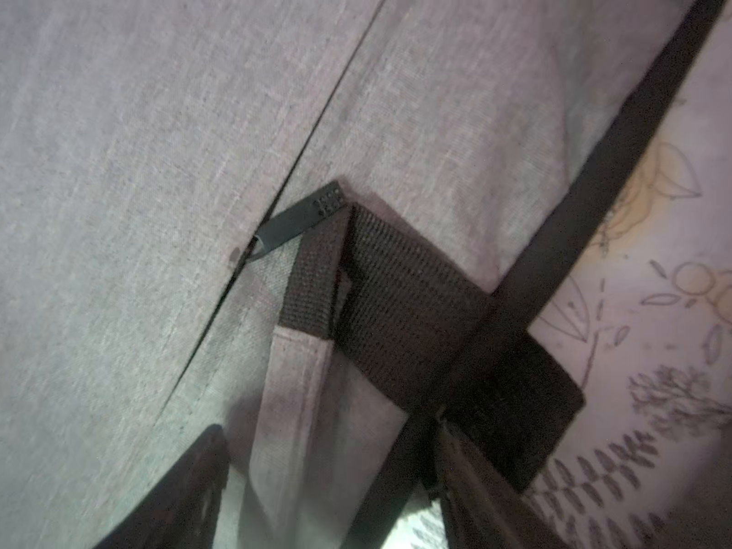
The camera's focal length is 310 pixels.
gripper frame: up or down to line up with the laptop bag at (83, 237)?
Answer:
up
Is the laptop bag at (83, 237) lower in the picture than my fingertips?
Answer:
no
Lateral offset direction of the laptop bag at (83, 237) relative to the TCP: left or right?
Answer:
left
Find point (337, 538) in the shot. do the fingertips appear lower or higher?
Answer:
higher
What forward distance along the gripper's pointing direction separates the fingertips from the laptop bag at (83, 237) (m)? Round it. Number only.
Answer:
0.04
